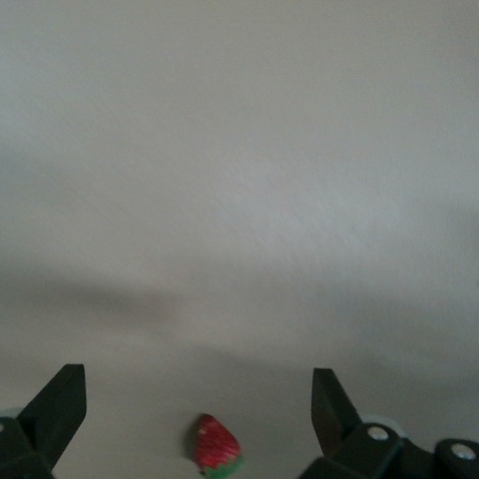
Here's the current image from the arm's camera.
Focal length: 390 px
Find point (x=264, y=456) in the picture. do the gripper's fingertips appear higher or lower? higher
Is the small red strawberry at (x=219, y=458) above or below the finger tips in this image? below
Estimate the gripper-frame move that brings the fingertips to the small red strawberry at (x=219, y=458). right: 0.7 centimetres; down: 7.6 centimetres; forward: 6.6 centimetres
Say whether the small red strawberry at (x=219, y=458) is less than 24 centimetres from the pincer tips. yes
